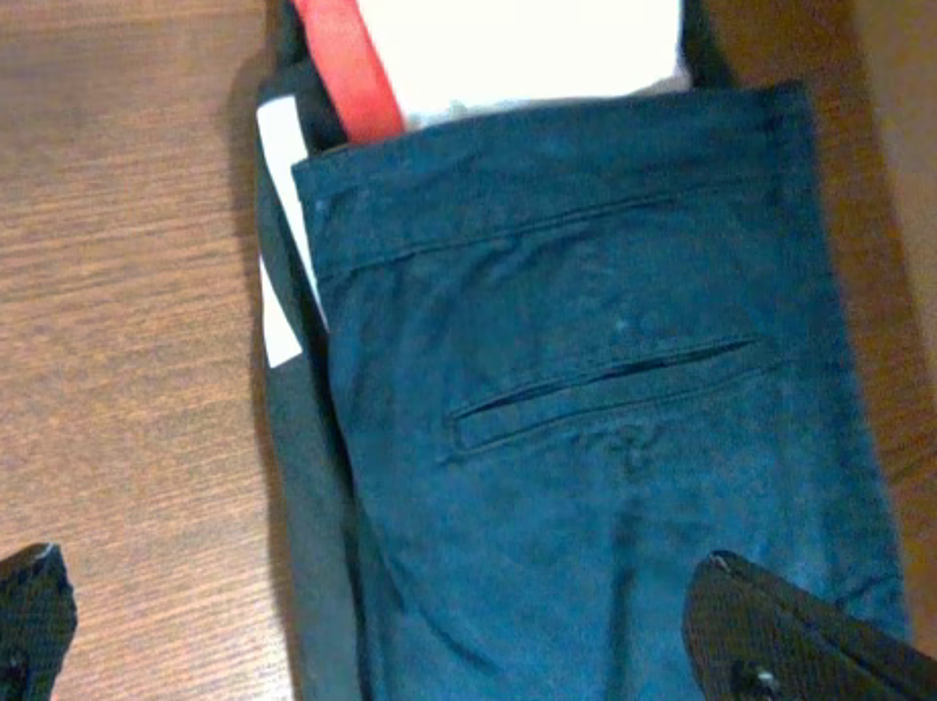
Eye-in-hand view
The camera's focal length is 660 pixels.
Looking down the gripper's axis, how far ahead of the tips is the blue cloth seen at (x=594, y=387)?
=> 136 millimeters
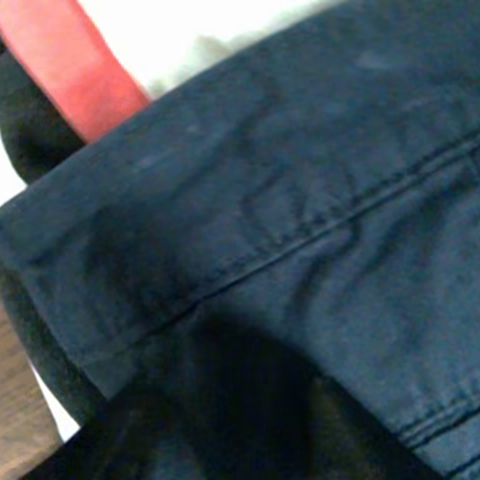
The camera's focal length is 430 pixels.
Looking down the gripper's axis, how far ahead of the tips is the navy cloth seen at (x=376, y=200)?
=> 18 millimeters
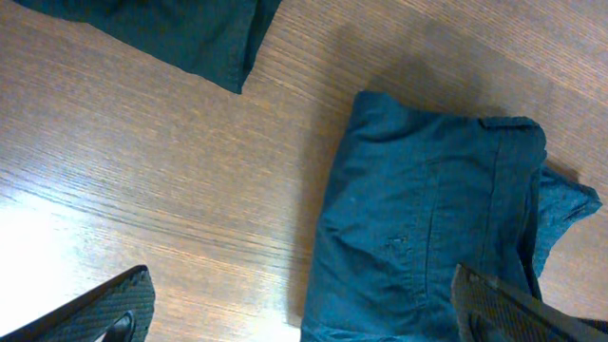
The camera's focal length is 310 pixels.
Looking down the gripper's axis, how far ahead of the tips is the navy cloth seen at (x=438, y=175)?
=> 160 millimeters
